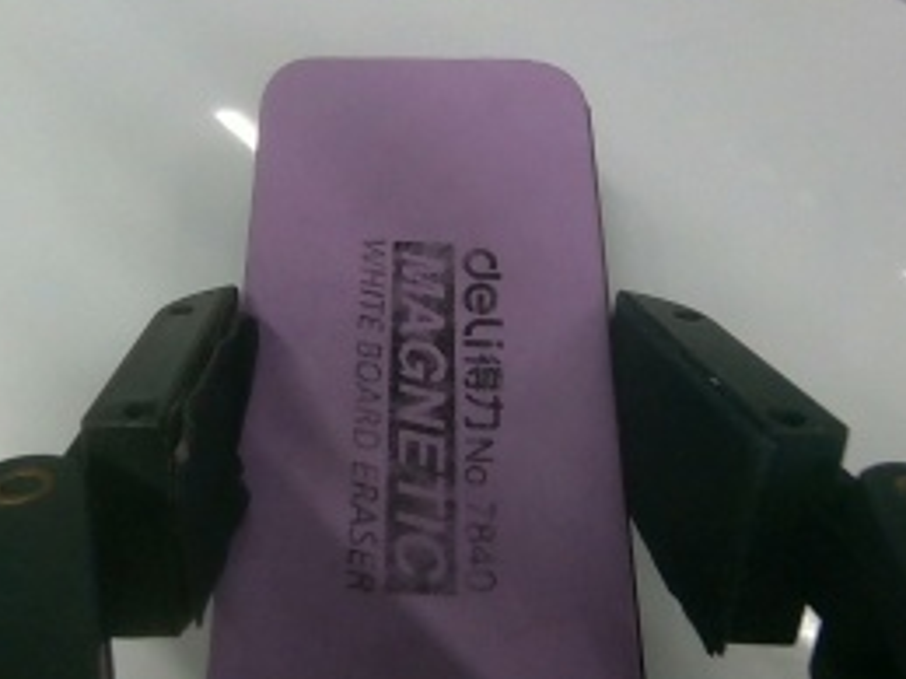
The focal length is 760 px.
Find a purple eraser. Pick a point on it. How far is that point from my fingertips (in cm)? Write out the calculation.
Where the fingertips would meet: at (408, 355), depth ≈ 11.2 cm
Purple eraser: at (425, 593), depth ≈ 7.9 cm
Ahead = object depth - fingertip depth = 7.9 - 11.2 = -3.3 cm
Right of the fingertips ≈ -0.1 cm
Down from the fingertips ≈ 2.3 cm
Total distance = √(ahead² + right² + down²) = √((-3.3)² + (-0.1)² + 2.3²) = 4.0 cm
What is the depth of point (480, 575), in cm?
7.9
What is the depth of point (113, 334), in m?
0.13
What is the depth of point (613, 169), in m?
0.14
